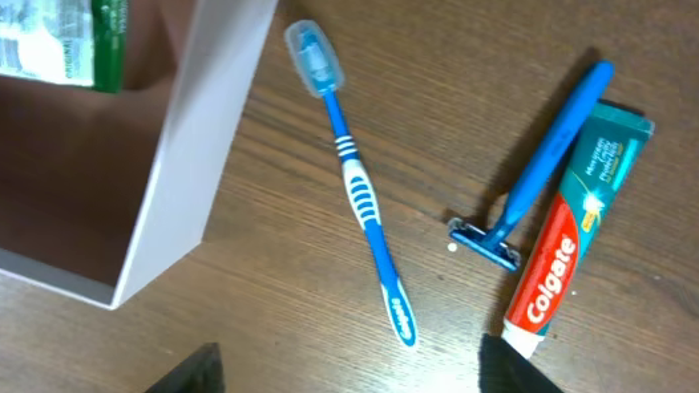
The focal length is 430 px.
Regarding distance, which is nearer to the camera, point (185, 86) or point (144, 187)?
point (185, 86)

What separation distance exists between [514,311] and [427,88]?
0.427ft

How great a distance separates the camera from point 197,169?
0.620 feet

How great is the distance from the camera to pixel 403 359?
25.6 centimetres

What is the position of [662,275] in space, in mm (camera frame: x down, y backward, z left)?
(44, -245, -175)

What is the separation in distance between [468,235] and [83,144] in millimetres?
218

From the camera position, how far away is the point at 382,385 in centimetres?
25.9

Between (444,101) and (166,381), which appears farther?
(444,101)

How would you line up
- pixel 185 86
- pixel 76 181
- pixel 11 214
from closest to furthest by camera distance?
pixel 185 86
pixel 11 214
pixel 76 181

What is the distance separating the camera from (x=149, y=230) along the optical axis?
160 mm

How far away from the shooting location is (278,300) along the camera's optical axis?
0.251 metres

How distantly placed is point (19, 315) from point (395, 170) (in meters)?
0.246

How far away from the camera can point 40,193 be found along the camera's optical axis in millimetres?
237

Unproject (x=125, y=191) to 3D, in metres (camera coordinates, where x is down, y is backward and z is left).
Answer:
(-0.003, -0.238, 0.126)

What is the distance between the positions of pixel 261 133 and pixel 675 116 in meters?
0.219

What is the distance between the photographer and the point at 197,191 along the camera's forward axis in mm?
203

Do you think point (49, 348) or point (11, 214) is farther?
point (49, 348)

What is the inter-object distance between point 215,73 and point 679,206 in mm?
248

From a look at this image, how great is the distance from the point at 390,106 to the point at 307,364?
15.9 centimetres

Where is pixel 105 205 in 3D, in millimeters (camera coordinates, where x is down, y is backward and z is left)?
(5, -239, 139)

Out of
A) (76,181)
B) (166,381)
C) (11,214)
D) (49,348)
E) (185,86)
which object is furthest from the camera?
(49,348)

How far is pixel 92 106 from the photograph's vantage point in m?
0.232

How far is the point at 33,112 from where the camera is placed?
0.764ft
